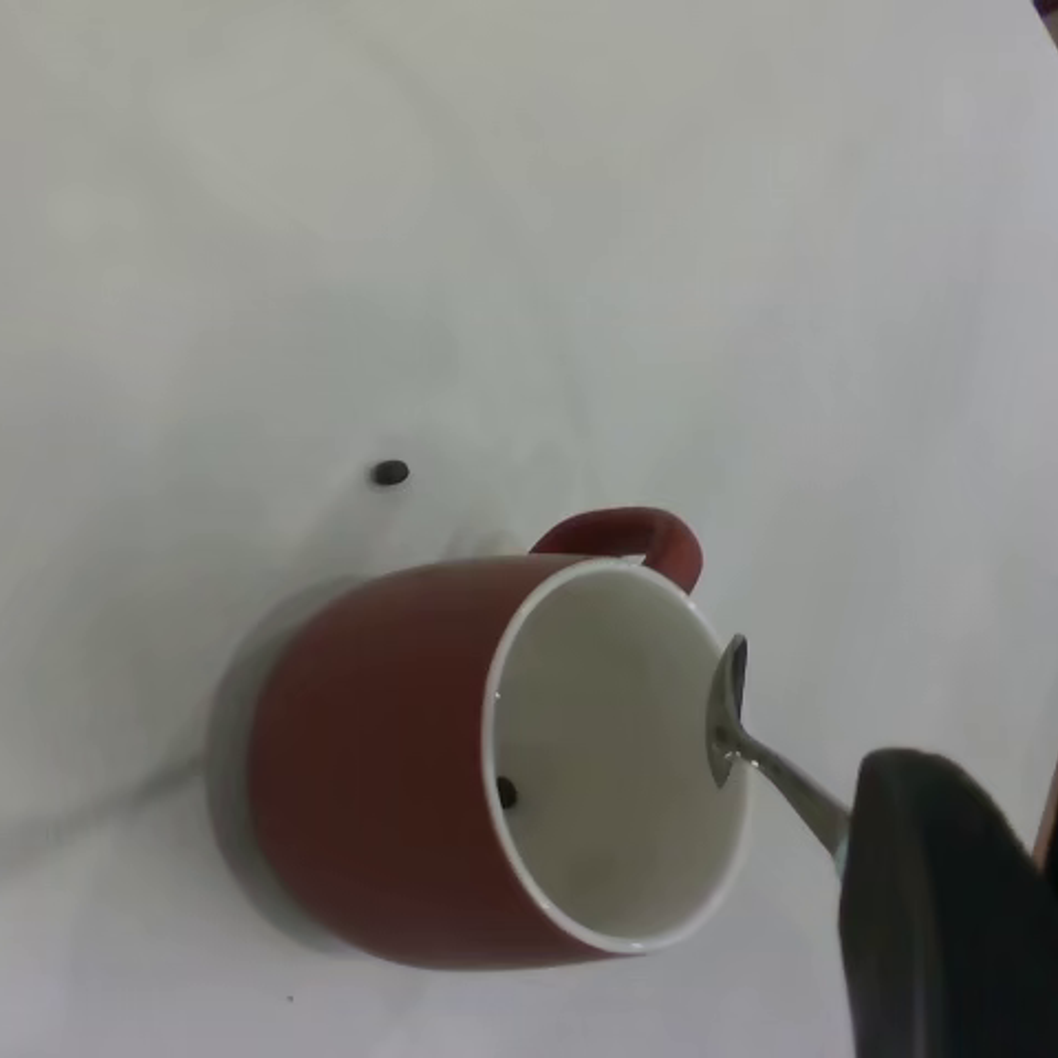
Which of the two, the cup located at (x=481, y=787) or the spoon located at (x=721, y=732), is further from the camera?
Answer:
The spoon.
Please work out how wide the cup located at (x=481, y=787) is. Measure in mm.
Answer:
103 mm.
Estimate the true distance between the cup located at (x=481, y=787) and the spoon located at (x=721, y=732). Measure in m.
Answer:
0.068 m.
